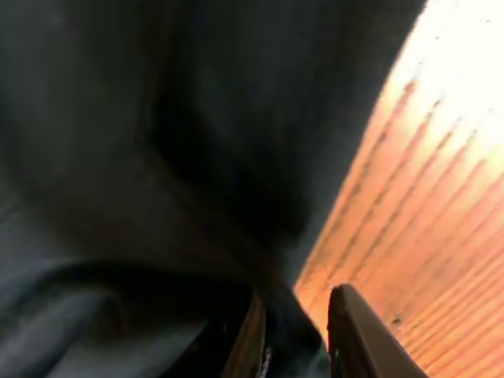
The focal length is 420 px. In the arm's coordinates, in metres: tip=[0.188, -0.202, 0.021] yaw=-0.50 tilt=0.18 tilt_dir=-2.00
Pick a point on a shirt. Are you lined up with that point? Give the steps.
Shirt: at (78, 110)
Going straight down, the gripper lands at: (297, 216)
Offset right in the image ≈ -0.052 m
Offset up in the image ≈ 0.031 m
Image right, in the arm's axes = (cos(yaw), sin(yaw)) = (cos(-0.50), sin(-0.50)) = (0.878, -0.479)
Image up, in the arm's axes = (-sin(yaw), cos(yaw)) = (0.479, 0.878)
Move = offset right × image right + offset up × image up = -0.052 × (0.878, -0.479) + 0.031 × (0.479, 0.878) = (-0.031, 0.052) m
New position = tip + move = (0.188, -0.202) + (-0.031, 0.052) = (0.157, -0.150) m
Distance to move = √((-0.031)² + 0.052²) = 0.061 m
Lined up (within 0.02 m)? 0.061 ≥ 0.02, so no
